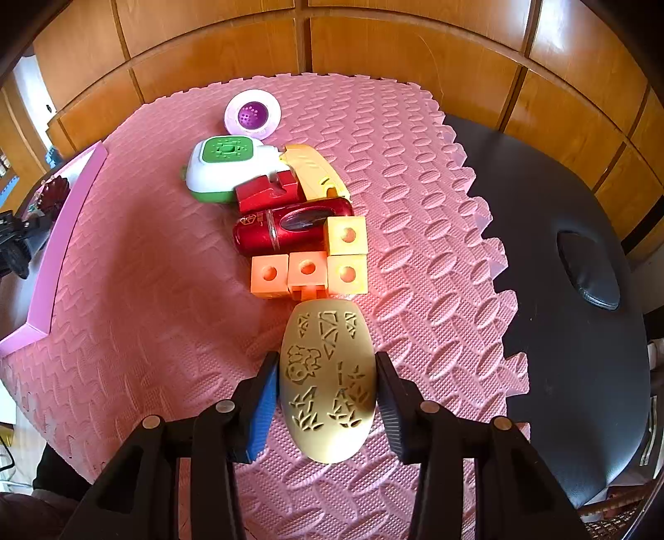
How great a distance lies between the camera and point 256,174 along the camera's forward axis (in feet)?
0.48

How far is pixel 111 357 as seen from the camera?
0.12 metres

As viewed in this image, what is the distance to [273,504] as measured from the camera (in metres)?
0.09

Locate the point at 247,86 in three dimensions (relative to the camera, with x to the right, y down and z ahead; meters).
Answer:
(-0.131, -0.335, 0.306)

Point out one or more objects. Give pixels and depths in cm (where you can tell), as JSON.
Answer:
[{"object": "red block", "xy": [270, 193], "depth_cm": 14.4}, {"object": "purple-white disc", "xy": [253, 114], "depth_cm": 20.3}, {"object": "black padded table", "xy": [581, 291]}, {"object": "red bottle", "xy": [286, 229], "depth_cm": 13.9}, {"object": "pink foam mat", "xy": [145, 291], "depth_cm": 14.6}]

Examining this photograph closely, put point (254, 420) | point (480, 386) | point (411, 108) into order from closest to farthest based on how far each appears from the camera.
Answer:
1. point (254, 420)
2. point (480, 386)
3. point (411, 108)

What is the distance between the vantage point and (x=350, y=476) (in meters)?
0.10

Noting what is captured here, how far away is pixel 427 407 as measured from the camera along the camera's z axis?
0.242 ft

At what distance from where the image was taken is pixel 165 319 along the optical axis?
13.8cm

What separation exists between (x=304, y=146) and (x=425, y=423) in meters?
0.19

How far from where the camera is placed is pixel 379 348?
0.431ft

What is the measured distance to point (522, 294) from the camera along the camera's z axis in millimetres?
146

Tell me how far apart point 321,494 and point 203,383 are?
86 mm

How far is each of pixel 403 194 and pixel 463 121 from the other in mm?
230

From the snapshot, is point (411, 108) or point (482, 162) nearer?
point (482, 162)

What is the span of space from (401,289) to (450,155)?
0.18 meters

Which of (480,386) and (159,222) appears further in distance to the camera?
(159,222)

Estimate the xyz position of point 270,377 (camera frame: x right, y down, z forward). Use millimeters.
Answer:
(-22, 35, 95)
